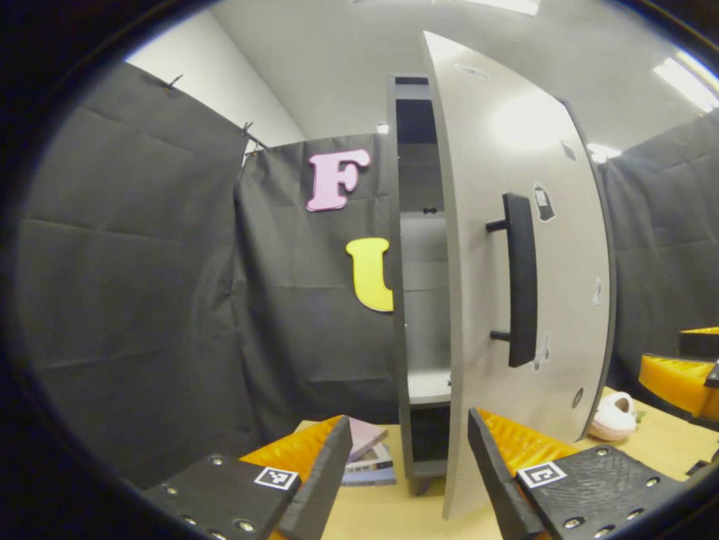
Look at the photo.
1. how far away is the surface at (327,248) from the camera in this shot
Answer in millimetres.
1063 mm
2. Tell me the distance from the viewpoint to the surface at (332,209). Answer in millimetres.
1109 mm
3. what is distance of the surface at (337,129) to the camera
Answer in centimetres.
282.8 cm
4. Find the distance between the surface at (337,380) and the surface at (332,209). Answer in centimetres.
79.1 cm
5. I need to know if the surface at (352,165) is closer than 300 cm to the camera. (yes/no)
yes
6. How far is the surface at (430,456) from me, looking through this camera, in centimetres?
41.8 cm
